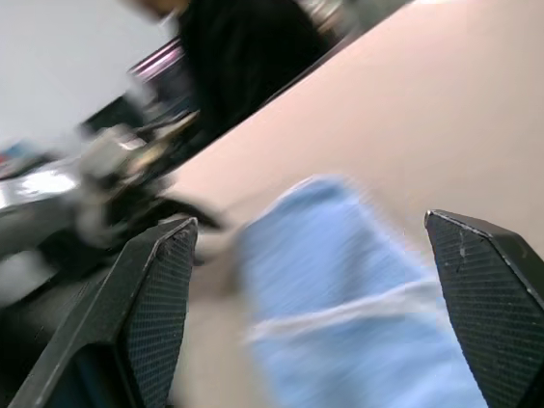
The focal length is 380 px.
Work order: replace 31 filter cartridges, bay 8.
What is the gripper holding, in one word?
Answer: Nothing
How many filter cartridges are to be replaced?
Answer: 31 filter cartridges
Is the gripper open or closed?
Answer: The gripper is open.
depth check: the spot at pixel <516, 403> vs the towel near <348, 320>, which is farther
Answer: The towel near <348, 320>
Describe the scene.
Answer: A light blue cloth with a pale stripe lies on a beige surface between two dark, ridged gripper fingers. The background is blurry and tilted, with dark equipment on the left and someone or something in black near the top.
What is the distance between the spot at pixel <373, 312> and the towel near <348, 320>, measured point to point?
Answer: 15 millimeters
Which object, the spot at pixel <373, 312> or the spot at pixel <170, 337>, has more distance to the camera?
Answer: The spot at pixel <373, 312>
